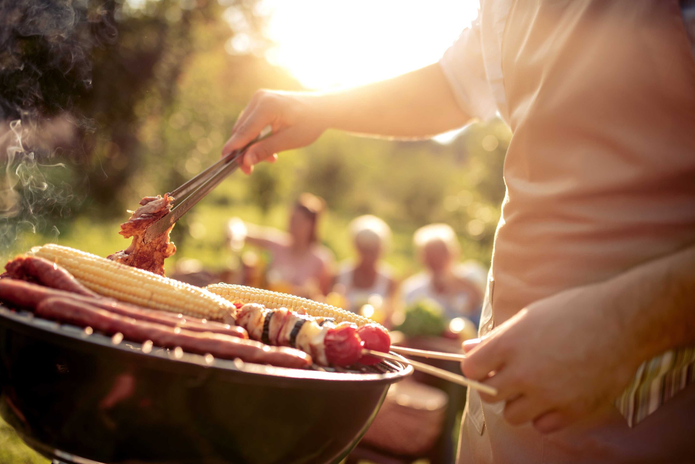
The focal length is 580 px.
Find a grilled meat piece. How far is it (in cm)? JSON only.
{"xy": [137, 232], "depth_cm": 63.8}
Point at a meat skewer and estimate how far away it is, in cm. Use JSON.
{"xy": [312, 334], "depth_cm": 52.7}
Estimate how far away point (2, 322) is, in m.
0.43
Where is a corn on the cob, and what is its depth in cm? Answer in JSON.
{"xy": [137, 284], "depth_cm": 56.0}
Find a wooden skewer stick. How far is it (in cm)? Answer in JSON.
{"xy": [437, 373], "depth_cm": 43.8}
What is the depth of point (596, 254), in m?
0.51
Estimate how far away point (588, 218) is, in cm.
51.2
